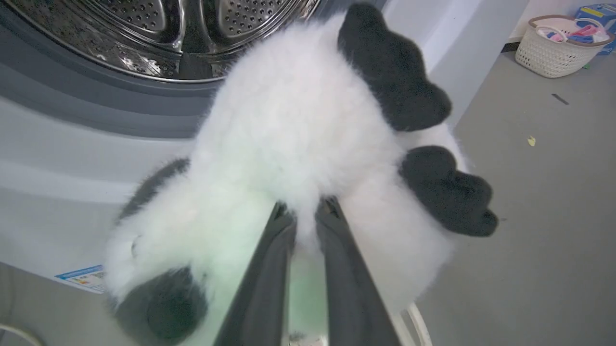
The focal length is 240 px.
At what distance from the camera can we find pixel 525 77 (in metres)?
0.872

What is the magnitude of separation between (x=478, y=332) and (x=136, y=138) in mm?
578

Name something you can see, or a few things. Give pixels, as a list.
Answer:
- plush laundry (298,143)

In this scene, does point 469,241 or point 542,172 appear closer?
point 469,241

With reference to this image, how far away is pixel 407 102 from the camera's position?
8.9cm

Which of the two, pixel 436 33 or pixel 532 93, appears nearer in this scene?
pixel 436 33

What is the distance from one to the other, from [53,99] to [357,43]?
22.8 cm

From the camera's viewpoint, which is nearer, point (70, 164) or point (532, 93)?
point (70, 164)

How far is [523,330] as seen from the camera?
382 millimetres

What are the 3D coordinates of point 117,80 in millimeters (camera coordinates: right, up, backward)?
(-185, 86, -226)

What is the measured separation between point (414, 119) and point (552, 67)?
123.6 centimetres

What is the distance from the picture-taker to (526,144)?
2.158 feet

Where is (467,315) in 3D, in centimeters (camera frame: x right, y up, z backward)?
(28.9, -26.5, -40.2)

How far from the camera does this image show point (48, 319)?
398mm

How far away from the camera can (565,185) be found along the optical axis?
0.568m

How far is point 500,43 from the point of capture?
0.766ft

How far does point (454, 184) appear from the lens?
9.5cm

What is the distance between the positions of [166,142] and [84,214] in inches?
4.89
